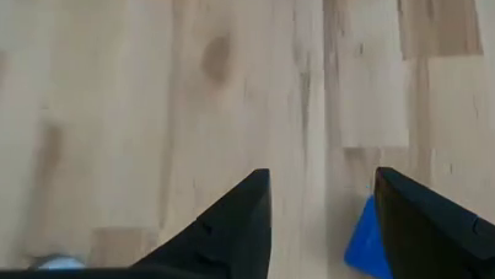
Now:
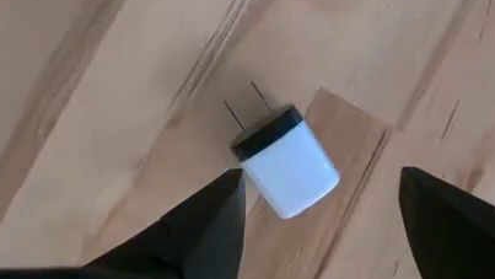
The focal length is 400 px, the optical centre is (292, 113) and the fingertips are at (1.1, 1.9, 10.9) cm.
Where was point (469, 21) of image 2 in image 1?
[182, 115]
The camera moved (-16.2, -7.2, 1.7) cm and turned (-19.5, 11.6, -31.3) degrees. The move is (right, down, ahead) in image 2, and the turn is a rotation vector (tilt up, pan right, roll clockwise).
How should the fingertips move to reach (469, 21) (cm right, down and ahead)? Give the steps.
Same point in image 1: (182, 115)
Lens distortion: small
With the camera's turn undone = (182, 115) rotated by (19.5, -11.6, 31.3) degrees = (136, -120)
Disparity in x = 136 - 469 = -333 px
Pixels from centre = 136 - 292 = -156 px
Depth = (focal length * move right - pixels from centre * move ahead) / disparity = (400 * (-16.2) - (-156) * 1.7) / (-333) = (-6480 - (-265.2)) / (-333) = -6214.8 / (-333) = 18.7 cm
Right of the camera: about 8.4 cm
Down from the camera: about -4.4 cm
From the fingertips = (right, down, depth) - fingertips = (8.4, -4.4, 18.7) - (1.1, 1.9, 10.9) = (7.3, -6.3, 7.8) cm
Would the fingertips close on that exact spot? no
